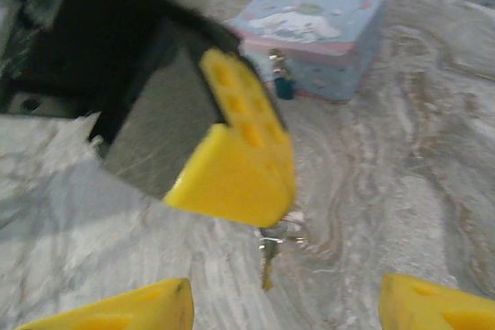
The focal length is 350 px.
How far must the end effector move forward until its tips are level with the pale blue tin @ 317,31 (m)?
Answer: 0.357 m along the approach axis.
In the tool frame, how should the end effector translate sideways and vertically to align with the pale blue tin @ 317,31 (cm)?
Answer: Move the gripper 4.1 cm to the right and 3.6 cm up.
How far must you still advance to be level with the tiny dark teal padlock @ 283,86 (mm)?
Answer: Approx. 368 mm.
